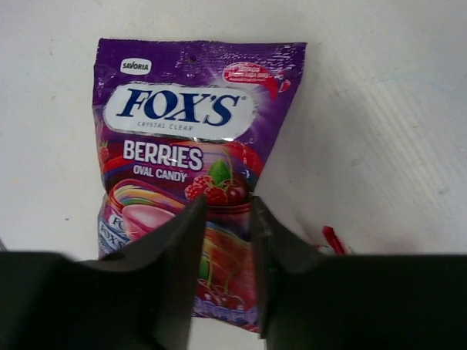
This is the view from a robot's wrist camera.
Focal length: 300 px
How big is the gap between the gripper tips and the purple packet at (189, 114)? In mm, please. 51 mm
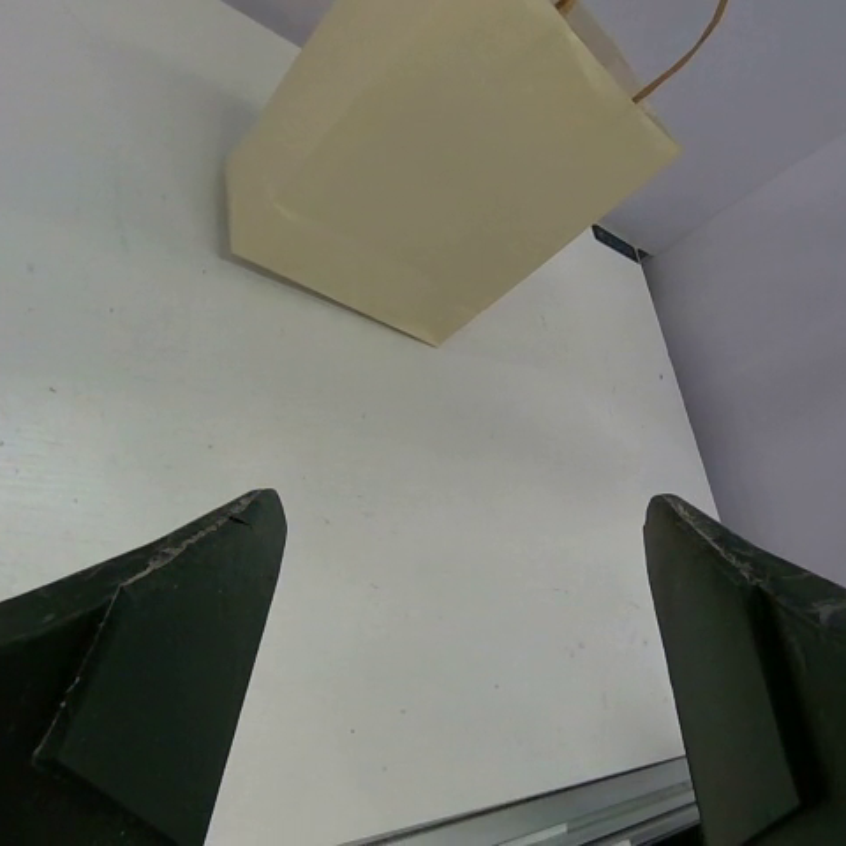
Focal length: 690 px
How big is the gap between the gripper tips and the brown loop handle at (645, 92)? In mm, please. 413 mm
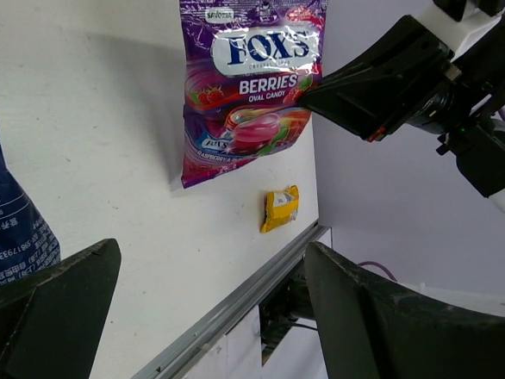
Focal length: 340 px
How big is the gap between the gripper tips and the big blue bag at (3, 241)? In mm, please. 99 mm
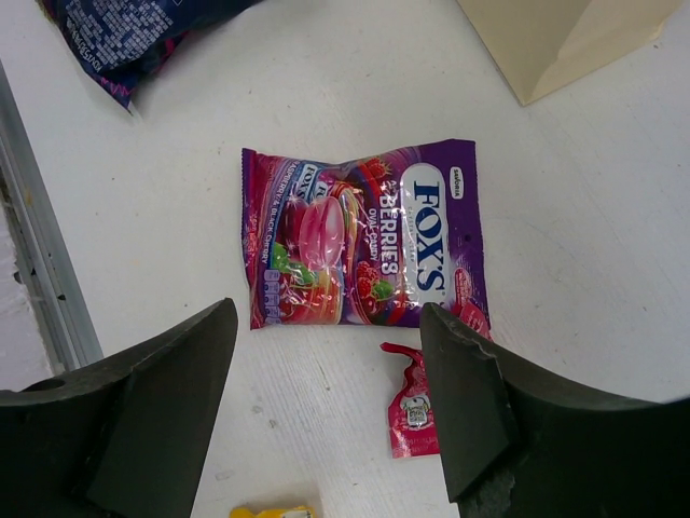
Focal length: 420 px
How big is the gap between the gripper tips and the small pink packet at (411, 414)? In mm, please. 174 mm
